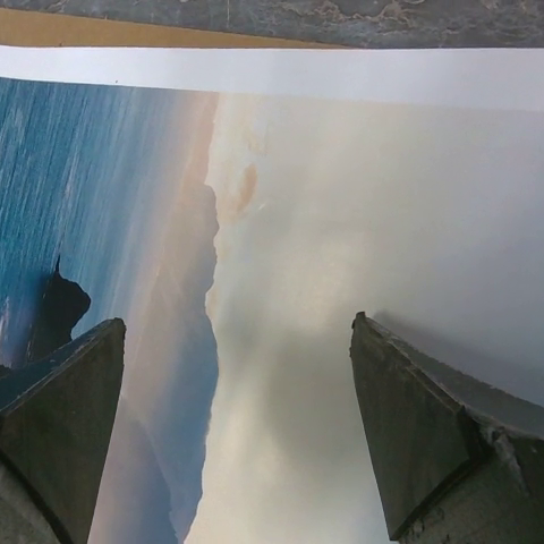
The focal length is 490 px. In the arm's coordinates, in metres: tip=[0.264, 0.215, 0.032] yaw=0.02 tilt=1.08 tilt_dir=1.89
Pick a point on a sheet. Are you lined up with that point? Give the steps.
Sheet: pixel (253, 210)
Spot straight below the gripper: (268, 328)
Error right in the picture ~ -0.005 m
Error up in the picture ~ 0.042 m
Picture right, in the arm's axes = (cos(yaw), sin(yaw)) = (cos(0.02), sin(0.02)) = (1.000, 0.020)
Picture up, in the arm's axes = (-sin(yaw), cos(yaw)) = (-0.020, 1.000)
Move = error right * picture right + error up * picture up = -0.005 * (1.000, 0.020) + 0.042 * (-0.020, 1.000) = (-0.006, 0.042) m
New position = tip + move = (0.264, 0.215) + (-0.006, 0.042) = (0.258, 0.257) m
Length of the move = sqrt((-0.006)**2 + 0.042**2) = 0.042 m
Lined up (within 0.02 m)? 0.042 >= 0.02, so no
